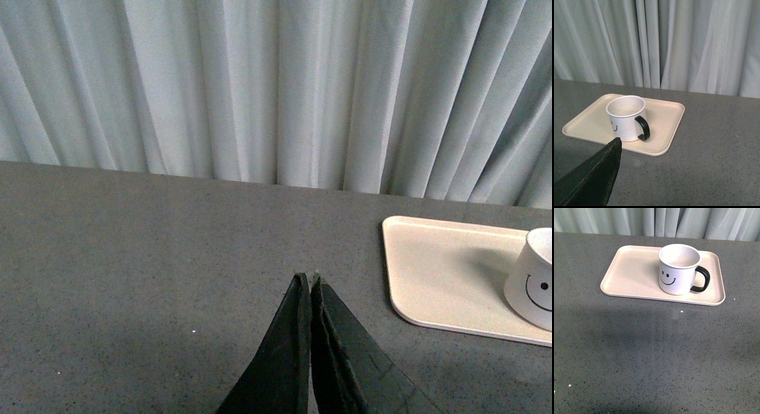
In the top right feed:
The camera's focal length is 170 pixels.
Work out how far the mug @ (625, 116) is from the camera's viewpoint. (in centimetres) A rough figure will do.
Roughly 39 cm
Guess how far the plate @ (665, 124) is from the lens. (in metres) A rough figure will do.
Roughly 0.50 m
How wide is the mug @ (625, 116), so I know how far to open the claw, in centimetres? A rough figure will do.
Roughly 9 cm
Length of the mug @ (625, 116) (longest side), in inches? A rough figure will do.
Roughly 5 in
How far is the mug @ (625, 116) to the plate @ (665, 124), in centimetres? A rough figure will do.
Roughly 14 cm
